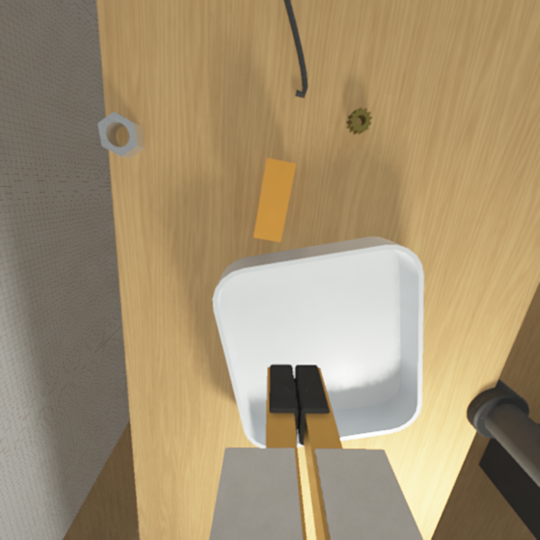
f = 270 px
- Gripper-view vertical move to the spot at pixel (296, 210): up
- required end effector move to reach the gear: right by 9.6 centimeters / up by 15.1 centimeters / forward by 24.9 centimeters
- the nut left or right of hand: left
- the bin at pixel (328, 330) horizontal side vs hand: right
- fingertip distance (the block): 21.7 centimeters
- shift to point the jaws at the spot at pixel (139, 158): left by 16.5 centimeters / up by 10.9 centimeters
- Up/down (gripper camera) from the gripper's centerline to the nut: up
